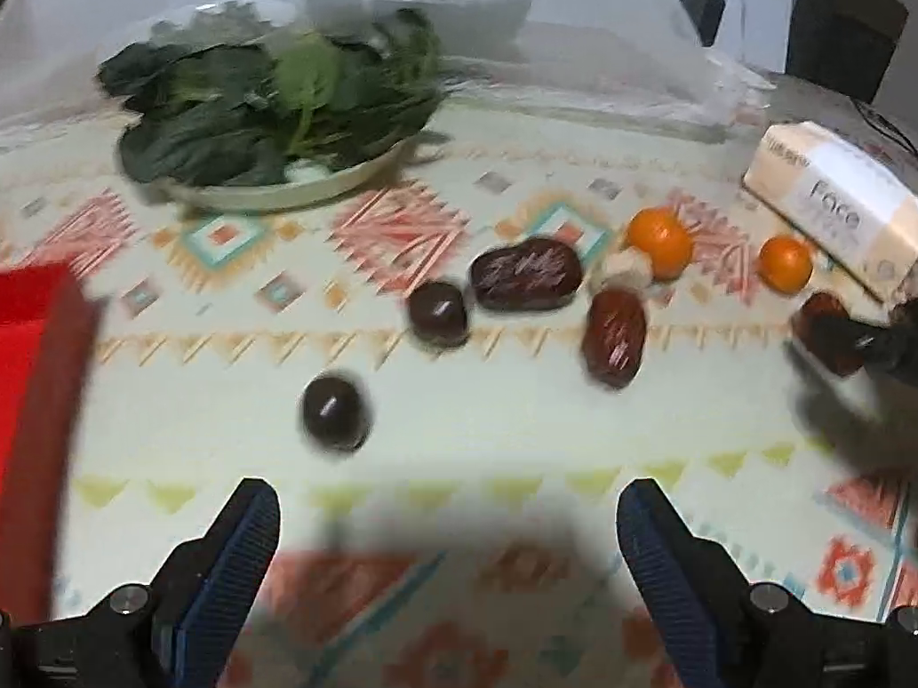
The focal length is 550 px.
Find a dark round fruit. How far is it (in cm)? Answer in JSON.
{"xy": [335, 407], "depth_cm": 17.8}
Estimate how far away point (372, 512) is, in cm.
17.8
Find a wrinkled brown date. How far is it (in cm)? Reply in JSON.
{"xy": [617, 327], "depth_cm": 21.3}
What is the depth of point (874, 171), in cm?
27.9
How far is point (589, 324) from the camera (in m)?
0.221
